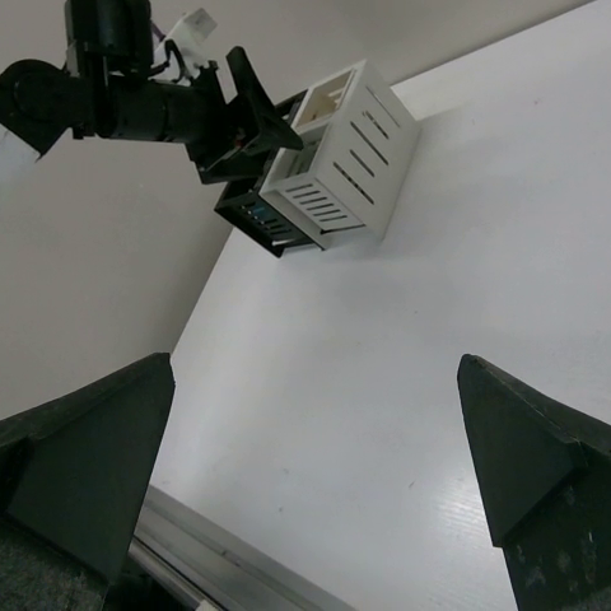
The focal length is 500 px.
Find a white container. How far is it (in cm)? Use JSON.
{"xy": [343, 181], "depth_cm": 58.2}
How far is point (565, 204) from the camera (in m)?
0.468
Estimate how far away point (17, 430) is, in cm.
8.6
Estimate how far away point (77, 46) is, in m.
0.405
